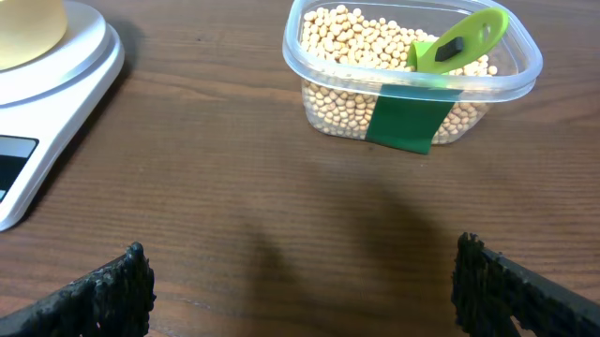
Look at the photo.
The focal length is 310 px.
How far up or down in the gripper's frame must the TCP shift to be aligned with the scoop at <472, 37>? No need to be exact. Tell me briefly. The gripper should go 67 millimetres up.
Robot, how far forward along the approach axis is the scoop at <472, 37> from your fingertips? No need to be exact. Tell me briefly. About 87 millimetres.
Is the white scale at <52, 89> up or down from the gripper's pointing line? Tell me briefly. Go up.
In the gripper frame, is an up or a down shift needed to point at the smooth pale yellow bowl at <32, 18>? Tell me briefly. You'd move up.
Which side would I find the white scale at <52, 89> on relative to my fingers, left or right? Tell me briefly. Hmm, left.
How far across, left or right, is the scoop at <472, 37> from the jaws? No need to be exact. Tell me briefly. Estimate: 84 millimetres right.
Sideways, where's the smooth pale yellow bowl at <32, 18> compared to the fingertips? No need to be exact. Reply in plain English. 182 millimetres left to line up with the smooth pale yellow bowl at <32, 18>.
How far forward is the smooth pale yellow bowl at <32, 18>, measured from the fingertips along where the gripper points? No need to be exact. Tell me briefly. Looks like 157 millimetres.
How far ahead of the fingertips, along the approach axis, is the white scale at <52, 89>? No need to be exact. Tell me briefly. 156 millimetres forward.
